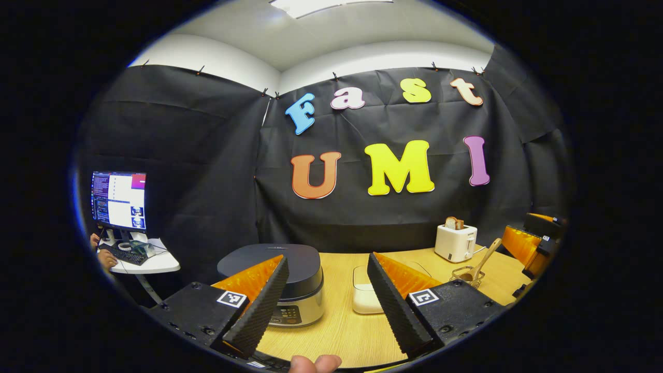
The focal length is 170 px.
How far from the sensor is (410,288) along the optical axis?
0.08m

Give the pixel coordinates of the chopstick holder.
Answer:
(466, 276)

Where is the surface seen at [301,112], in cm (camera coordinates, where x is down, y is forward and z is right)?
(-59.2, 100.9, -19.8)

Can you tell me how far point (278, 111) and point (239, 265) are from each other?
1222 millimetres

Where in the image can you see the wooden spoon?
[479, 261]

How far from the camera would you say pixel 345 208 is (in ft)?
2.63

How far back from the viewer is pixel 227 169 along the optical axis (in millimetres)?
867

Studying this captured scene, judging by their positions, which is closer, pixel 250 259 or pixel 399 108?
pixel 250 259

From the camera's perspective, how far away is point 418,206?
0.67 meters

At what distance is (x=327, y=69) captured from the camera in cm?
128.1

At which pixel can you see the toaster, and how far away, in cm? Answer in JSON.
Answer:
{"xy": [455, 242], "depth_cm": 44.7}

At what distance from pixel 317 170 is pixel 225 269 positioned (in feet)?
2.45

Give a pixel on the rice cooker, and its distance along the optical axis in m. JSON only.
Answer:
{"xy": [301, 273], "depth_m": 0.228}

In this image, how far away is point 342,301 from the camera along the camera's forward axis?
1.118 ft

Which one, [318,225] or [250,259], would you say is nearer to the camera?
[250,259]

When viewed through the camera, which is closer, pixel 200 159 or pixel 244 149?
pixel 200 159

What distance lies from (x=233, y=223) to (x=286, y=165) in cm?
53.6

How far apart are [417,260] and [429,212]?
9.88 inches

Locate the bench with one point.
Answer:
(336, 331)

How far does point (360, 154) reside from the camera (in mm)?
804

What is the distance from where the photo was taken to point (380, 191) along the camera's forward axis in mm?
749

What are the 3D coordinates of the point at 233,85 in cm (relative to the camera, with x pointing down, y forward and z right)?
(-84.6, 80.5, -70.5)
